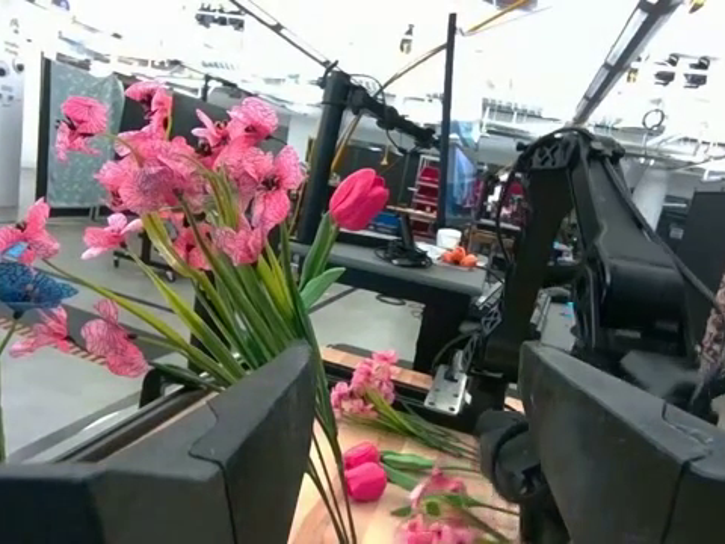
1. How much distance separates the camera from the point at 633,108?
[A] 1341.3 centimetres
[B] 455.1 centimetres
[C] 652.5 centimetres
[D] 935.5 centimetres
B
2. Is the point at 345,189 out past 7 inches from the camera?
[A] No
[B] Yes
B
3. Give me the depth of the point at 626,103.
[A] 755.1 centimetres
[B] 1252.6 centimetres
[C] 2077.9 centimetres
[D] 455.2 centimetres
D
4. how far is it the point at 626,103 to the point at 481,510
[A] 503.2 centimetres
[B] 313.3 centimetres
A
